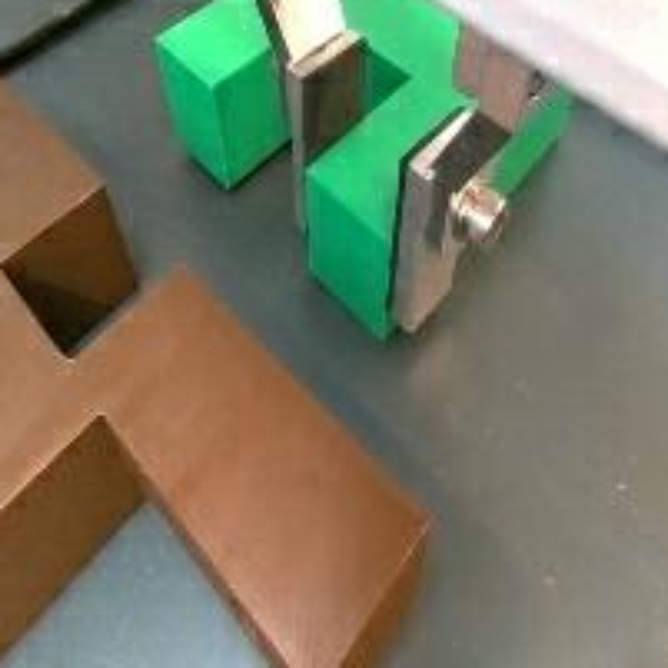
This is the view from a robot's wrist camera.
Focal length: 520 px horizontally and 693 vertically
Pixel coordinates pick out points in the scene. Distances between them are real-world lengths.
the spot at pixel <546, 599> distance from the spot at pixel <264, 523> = 66mm.
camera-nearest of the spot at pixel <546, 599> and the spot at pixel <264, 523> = The spot at pixel <264, 523>.
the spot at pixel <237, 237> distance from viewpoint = 171mm.
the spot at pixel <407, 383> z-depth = 141mm.
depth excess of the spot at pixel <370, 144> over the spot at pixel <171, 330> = 39mm.
